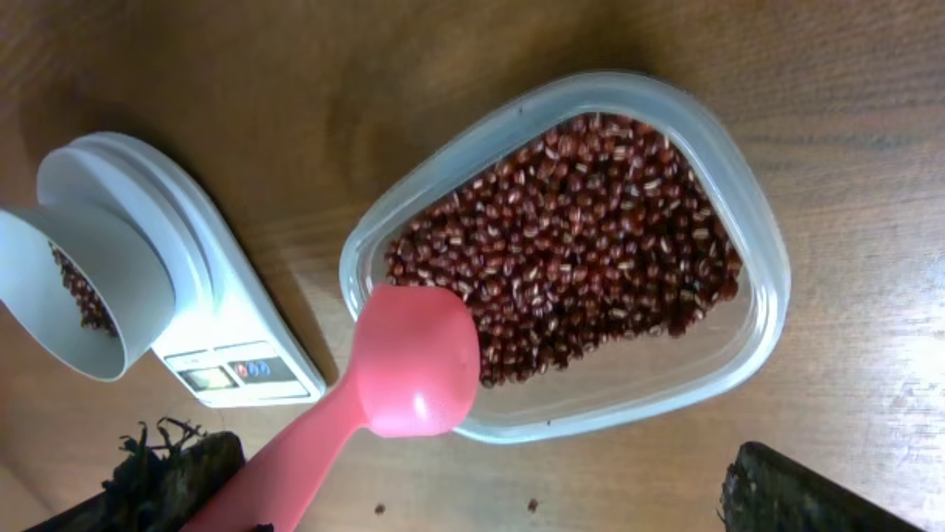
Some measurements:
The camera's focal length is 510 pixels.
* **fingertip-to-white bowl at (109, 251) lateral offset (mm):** left: 225
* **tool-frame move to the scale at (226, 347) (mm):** left: 200; down: 129; forward: 244
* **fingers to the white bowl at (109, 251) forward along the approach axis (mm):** 199
